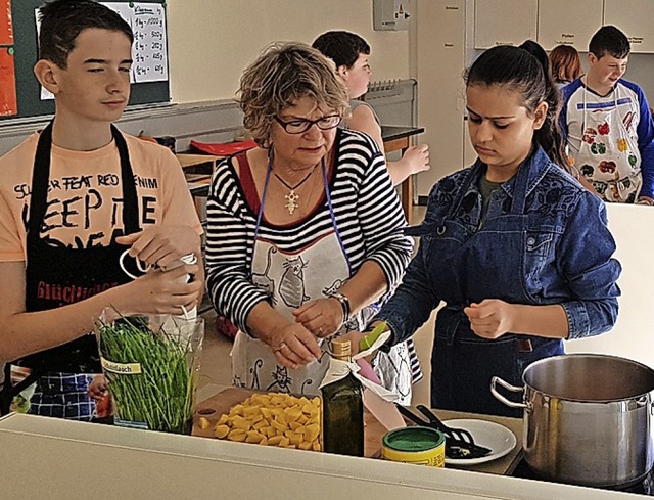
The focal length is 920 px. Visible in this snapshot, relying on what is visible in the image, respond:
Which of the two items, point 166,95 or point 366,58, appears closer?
point 366,58

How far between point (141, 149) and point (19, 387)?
519 millimetres

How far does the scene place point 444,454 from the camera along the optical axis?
1278mm

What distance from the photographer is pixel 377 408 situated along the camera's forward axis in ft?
5.19

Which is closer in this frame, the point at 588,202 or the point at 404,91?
the point at 588,202

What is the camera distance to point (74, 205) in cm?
176

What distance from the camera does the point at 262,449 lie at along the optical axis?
2.66 ft

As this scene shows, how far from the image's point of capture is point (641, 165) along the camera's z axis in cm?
477

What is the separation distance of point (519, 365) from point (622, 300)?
28.7 inches

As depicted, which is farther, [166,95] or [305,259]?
[166,95]

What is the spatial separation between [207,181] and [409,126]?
12.9 feet

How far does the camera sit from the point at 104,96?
5.76 feet

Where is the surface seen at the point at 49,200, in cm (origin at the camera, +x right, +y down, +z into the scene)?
(-52, -9, 174)

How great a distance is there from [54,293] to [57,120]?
340 millimetres

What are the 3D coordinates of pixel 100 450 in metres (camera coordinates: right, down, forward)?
(-0.20, 0.18, 0.82)

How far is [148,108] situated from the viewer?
539 centimetres

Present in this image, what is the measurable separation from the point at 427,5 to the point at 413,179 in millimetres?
1607

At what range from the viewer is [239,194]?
2104mm

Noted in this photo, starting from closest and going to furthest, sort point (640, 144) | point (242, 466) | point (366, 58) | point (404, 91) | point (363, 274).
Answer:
point (242, 466), point (363, 274), point (366, 58), point (640, 144), point (404, 91)

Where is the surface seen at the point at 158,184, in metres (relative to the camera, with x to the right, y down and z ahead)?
(-0.34, -0.13, 1.84)

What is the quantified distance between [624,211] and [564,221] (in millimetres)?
727

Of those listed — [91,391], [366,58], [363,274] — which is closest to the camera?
[91,391]

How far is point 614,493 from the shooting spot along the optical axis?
71cm
